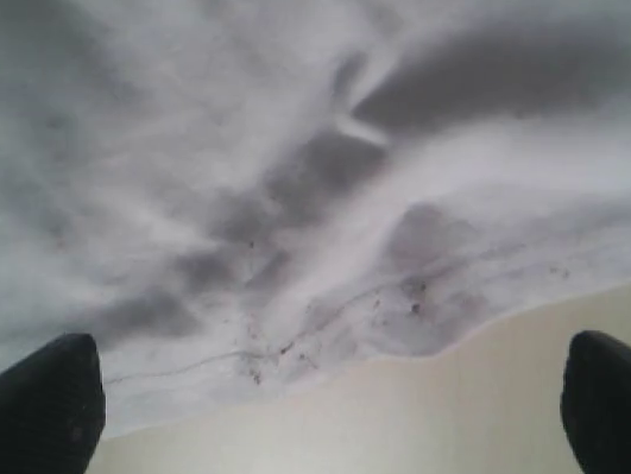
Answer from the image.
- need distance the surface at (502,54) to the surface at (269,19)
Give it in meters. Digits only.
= 0.05
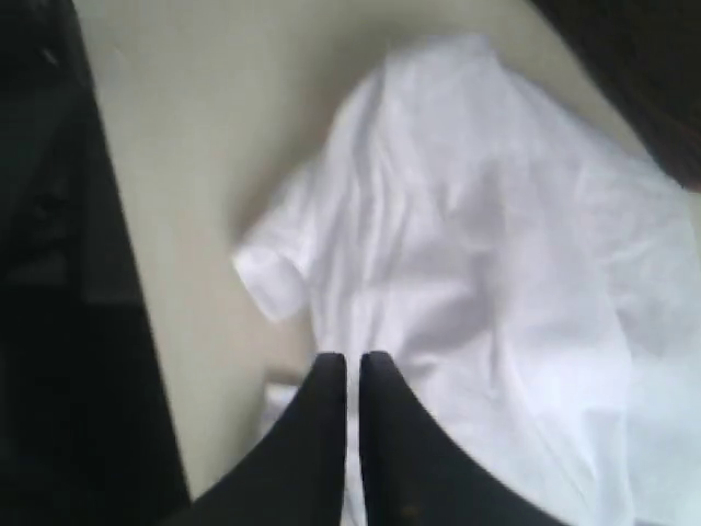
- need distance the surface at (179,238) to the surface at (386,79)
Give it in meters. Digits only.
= 0.18
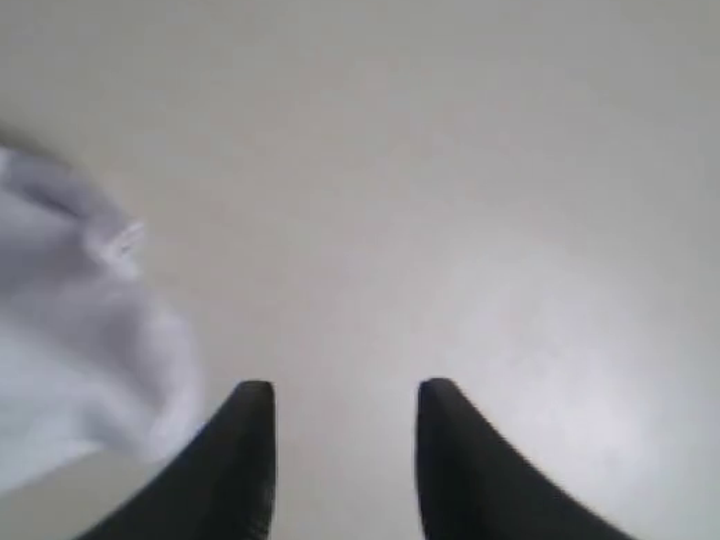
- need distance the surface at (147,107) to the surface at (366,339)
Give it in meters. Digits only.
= 0.14
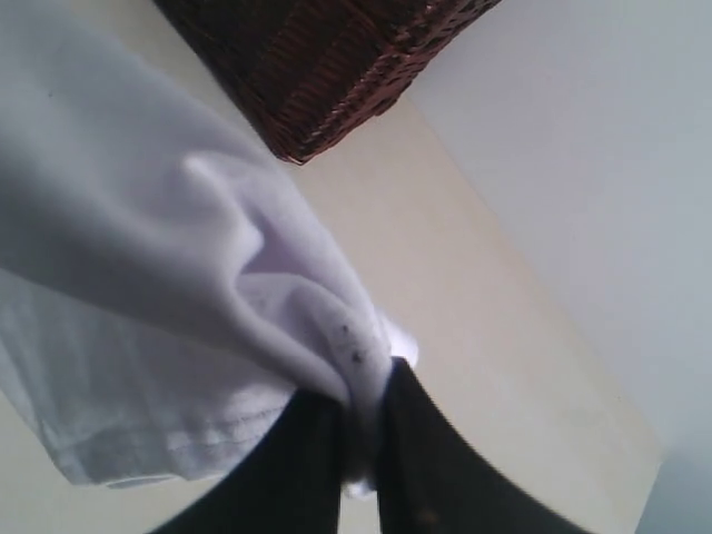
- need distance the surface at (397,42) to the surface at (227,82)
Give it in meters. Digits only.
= 0.22
